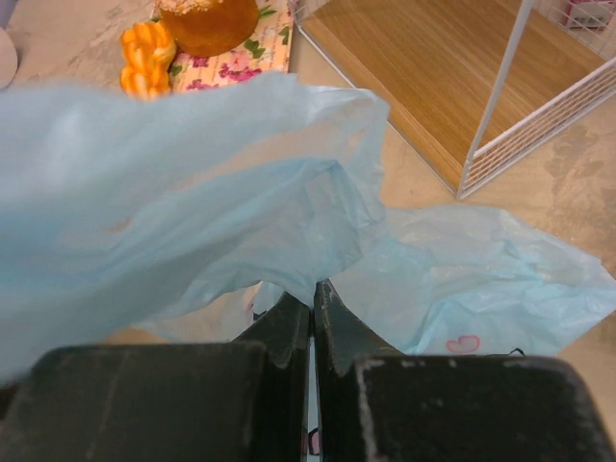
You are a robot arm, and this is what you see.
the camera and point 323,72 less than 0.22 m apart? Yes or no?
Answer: no
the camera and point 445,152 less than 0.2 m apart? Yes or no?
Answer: no
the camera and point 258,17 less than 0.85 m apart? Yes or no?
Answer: yes
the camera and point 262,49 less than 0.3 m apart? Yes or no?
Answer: no
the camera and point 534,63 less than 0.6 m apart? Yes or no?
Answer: yes
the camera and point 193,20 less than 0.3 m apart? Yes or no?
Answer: no
